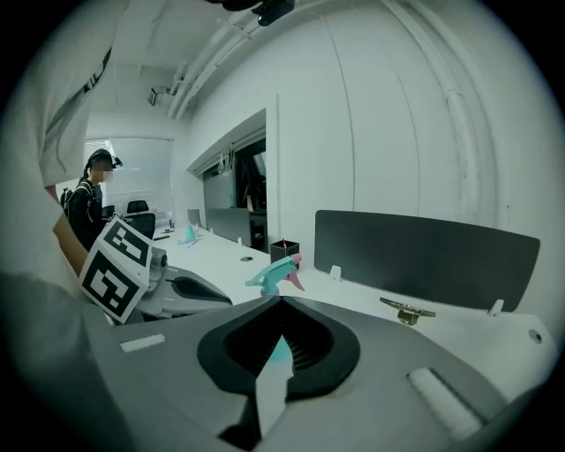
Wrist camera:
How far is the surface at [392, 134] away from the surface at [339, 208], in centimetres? Approx. 42.7 centimetres
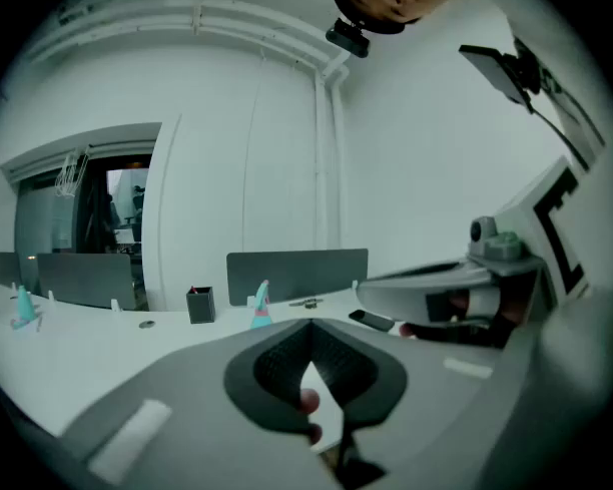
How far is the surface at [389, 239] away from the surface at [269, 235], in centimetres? Approx. 75.7 centimetres
